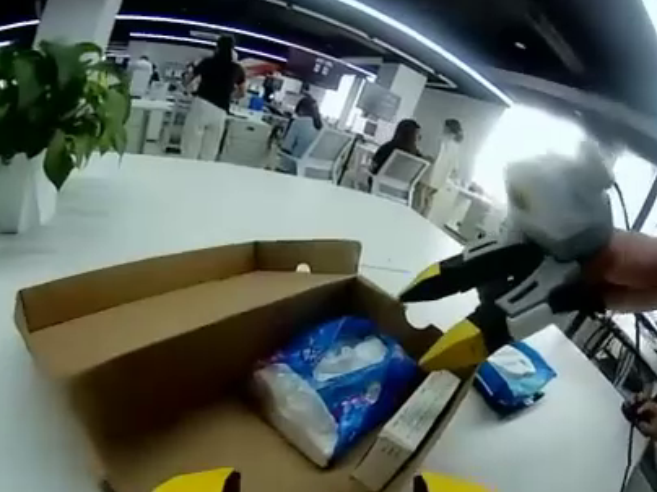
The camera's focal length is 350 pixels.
Query: distance camera the spot at (200,315)
In metres, please. Digits only.
Result: 0.224
Query: camera to the spot at (487,98) distance pls
In metres, please. Digits only.
Result: 4.654
Query: what is distance of the spot at (485,47) to the camera
In metres, please. Digits only.
Result: 3.600
Query: Give me the range from the camera to the spot at (83,124). In metres, please. Digits only.
Result: 0.371
Query: What distance is there between the spot at (83,124) and the spot at (487,98) (metres)? Digits only.
Result: 5.575
Query: Looking at this photo, is the spot at (65,192) or the spot at (366,224) farther from where the picture was taken?
Result: spot at (366,224)
Query: What's the camera's distance to the spot at (296,25) (metres)? Digits only.
Result: 4.861
Query: Tell me how far it is between the spot at (485,47) and the spot at (200,315). In metres, please. Digits only.
Result: 4.818
